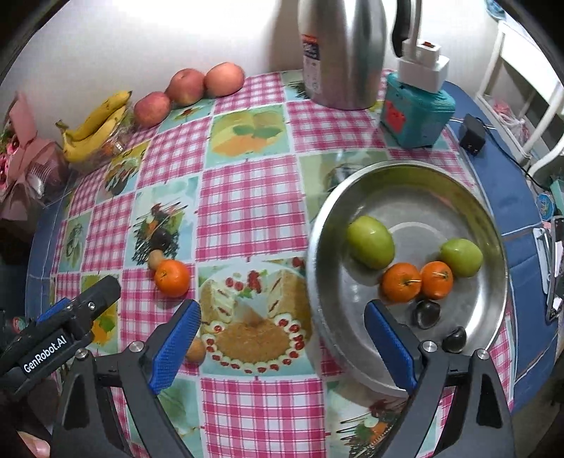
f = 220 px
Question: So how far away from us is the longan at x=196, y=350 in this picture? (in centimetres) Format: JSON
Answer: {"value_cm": 17.3}

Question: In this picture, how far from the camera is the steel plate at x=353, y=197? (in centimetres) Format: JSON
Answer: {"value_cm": 19.9}

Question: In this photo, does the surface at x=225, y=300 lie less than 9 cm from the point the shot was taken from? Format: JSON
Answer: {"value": false}

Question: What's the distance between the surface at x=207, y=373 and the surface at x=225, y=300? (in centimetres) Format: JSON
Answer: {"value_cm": 8.1}

